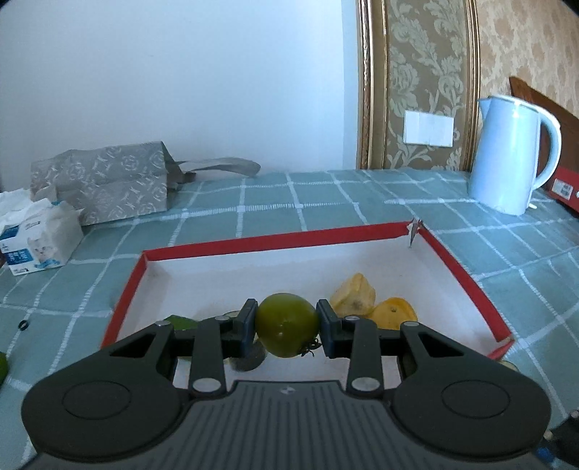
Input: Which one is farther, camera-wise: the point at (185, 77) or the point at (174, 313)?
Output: the point at (185, 77)
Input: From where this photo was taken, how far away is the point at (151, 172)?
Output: 401 mm
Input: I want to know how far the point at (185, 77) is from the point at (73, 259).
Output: 519 mm
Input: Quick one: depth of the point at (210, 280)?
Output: 277 mm
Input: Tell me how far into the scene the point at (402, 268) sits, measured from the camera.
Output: 282 mm
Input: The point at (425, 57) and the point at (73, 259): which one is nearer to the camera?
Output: the point at (73, 259)
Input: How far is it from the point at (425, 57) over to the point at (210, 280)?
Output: 739 mm
